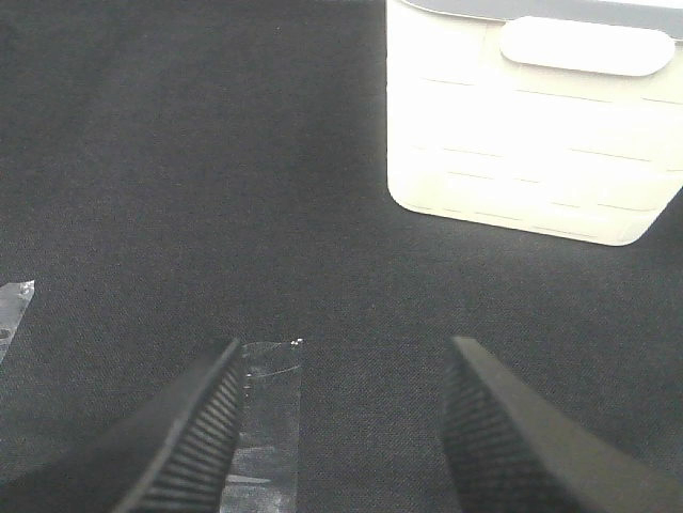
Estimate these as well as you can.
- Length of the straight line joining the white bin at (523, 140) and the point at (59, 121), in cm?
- The real-world distance between the white bin at (523, 140) and the point at (59, 121) is approximately 45.6 cm.
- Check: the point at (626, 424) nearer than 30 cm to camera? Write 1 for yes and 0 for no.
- 0
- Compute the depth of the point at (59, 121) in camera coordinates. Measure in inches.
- From the viewpoint of this photo, the point at (59, 121) is 21.8 in away.
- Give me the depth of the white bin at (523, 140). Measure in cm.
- Looking through the camera, the white bin at (523, 140) is about 37.5 cm away.
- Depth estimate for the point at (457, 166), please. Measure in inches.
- The range from the camera to the point at (457, 166) is 16.2 in.
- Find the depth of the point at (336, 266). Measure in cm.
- Relative to the camera, the point at (336, 266) sits at a depth of 43.6 cm.
